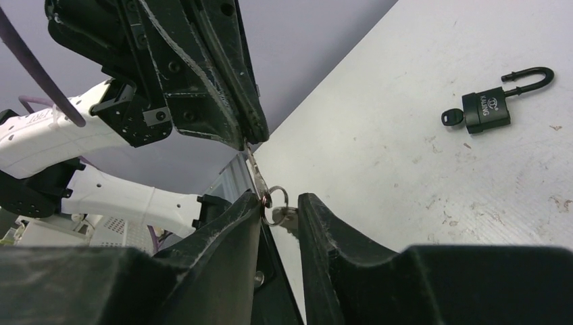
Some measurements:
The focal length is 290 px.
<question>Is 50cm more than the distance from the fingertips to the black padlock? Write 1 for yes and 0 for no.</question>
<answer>1</answer>
